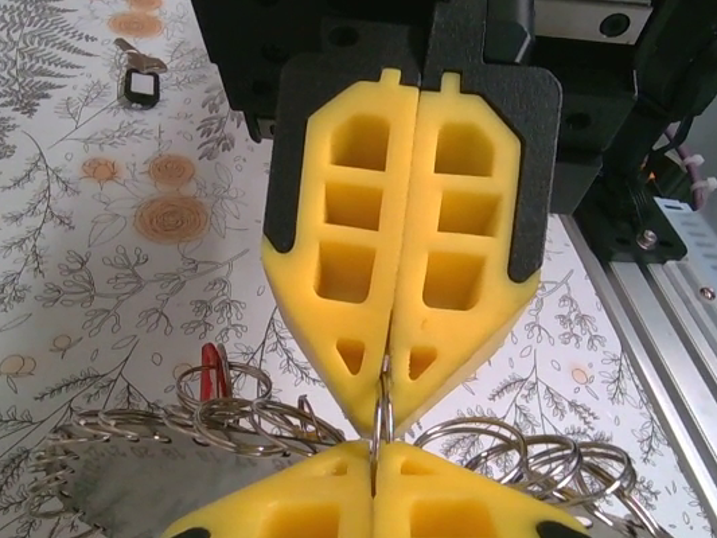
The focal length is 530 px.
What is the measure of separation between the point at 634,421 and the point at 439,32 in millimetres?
245

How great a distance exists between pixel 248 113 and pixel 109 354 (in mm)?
142

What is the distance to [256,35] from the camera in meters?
0.117

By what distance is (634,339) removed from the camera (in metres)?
0.306

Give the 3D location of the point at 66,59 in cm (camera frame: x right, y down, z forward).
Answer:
(-20.4, -14.6, 36.6)

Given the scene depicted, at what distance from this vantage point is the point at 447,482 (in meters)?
0.074

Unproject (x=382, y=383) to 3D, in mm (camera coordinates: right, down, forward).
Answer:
(4, 20, 92)

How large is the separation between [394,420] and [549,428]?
19.2cm

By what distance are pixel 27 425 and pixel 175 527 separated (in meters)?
0.180

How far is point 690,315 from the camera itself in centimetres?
33.0

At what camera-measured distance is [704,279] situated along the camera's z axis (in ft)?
1.167

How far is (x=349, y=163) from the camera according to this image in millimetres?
104

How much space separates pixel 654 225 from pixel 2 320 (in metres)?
0.397

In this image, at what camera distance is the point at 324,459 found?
83 millimetres

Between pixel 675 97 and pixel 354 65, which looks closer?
pixel 354 65

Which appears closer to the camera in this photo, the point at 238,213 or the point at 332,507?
the point at 332,507

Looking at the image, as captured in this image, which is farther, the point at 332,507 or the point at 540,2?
the point at 540,2

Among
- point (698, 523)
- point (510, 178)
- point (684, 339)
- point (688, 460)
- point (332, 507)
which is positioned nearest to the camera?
point (332, 507)

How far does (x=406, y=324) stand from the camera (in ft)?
0.301

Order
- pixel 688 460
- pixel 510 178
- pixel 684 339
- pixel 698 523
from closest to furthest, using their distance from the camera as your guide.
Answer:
pixel 510 178
pixel 698 523
pixel 688 460
pixel 684 339

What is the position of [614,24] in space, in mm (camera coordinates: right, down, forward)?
(56, -53, 113)

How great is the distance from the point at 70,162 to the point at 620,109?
29.2 centimetres

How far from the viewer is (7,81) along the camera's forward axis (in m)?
0.338
